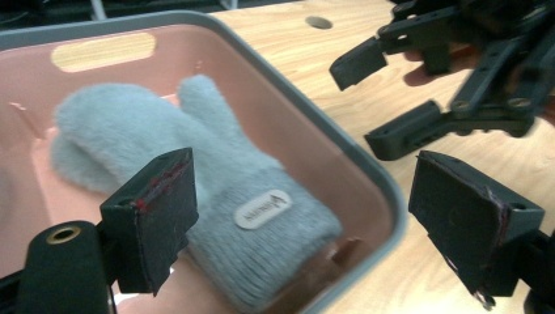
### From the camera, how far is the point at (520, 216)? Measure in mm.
62 mm

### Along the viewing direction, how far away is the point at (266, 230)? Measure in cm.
15.5 cm

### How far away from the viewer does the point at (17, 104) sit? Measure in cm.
22.8 cm

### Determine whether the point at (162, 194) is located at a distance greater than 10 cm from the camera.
no

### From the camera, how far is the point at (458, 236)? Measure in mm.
77 mm

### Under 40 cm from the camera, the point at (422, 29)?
yes

